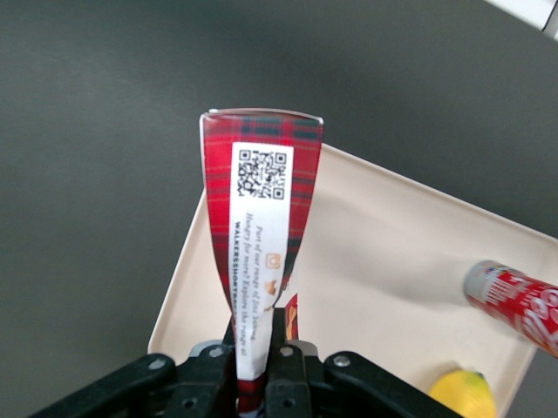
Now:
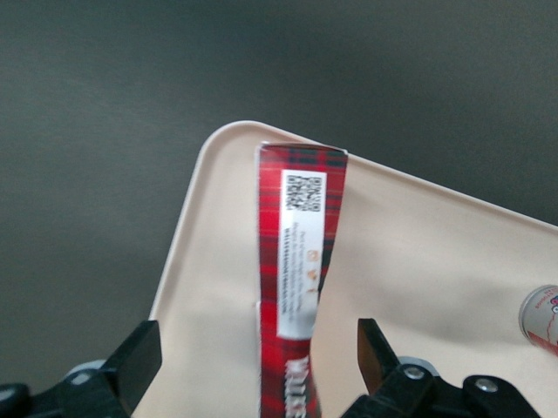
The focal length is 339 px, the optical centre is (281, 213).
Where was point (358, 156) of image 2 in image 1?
[344, 151]
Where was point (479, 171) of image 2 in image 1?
[438, 167]
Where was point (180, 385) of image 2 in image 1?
[196, 322]
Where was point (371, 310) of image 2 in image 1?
[348, 272]
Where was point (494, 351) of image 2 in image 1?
[442, 309]
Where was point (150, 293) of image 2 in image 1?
[176, 250]
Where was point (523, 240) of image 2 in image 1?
[470, 224]
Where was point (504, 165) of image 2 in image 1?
[458, 164]
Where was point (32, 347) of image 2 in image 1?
[84, 285]
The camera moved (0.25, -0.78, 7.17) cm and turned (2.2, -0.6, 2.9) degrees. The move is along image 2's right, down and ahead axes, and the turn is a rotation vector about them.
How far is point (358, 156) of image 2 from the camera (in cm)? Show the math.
Same point in image 1: (344, 151)
Lens distortion: small
With the camera's turn undone = (344, 151) rotated by (-2.2, 0.6, -2.9) degrees = (344, 161)
Shift in x = 344 - 358 = -14 px
Pixels from centre = 344 - 281 = 63 px
Depth = (focal length * move right - pixels from centre * move ahead) / shift = (339 * 0.25 - 63 * 7.17) / (-14) = (84.75 - 451.71) / (-14) = -366.96 / (-14) = 26.2 cm
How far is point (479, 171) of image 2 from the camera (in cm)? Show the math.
Same point in image 1: (438, 167)
Lens distortion: small
With the camera's turn undone = (438, 167) rotated by (-2.2, 0.6, -2.9) degrees = (439, 172)
Shift in x = 439 - 479 = -40 px
Pixels from centre = 439 - 281 = 158 px
Depth = (focal length * move right - pixels from centre * move ahead) / shift = (339 * 0.25 - 158 * 7.17) / (-40) = (84.75 - 1132.86) / (-40) = -1048.11 / (-40) = 26.2 cm
